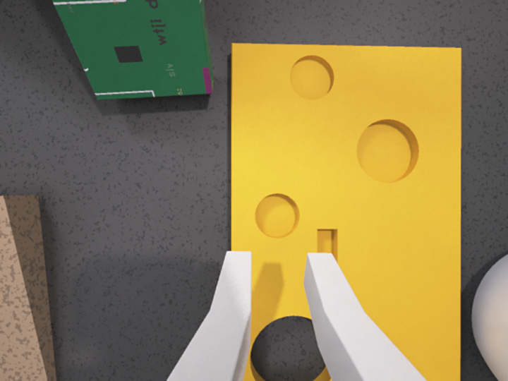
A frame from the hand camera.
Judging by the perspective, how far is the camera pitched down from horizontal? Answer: approximately 88°
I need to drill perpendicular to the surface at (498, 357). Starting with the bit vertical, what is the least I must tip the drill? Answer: approximately 83°
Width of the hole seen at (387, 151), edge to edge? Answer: approximately 3 cm
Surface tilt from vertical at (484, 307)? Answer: approximately 16°
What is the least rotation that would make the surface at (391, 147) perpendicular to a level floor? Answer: approximately 90°
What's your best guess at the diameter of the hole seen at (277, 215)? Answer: approximately 2 cm
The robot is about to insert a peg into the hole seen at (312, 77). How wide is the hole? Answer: approximately 2 cm
